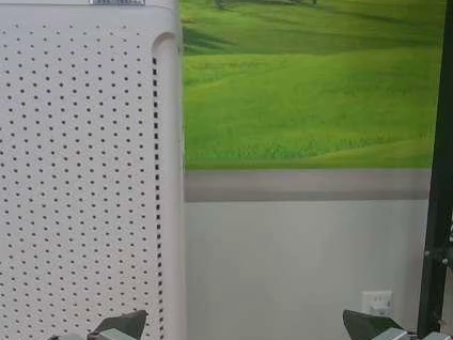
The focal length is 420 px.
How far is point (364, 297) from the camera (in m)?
1.18
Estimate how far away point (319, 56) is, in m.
1.05
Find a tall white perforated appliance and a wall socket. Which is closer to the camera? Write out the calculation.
Tall white perforated appliance: pixel (31, 92), depth ~ 54.6 cm
Wall socket: pixel (375, 300), depth ~ 117.3 cm
Comparison: 54.6 < 117.3
Closer to the camera: tall white perforated appliance
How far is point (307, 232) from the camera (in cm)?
114.1
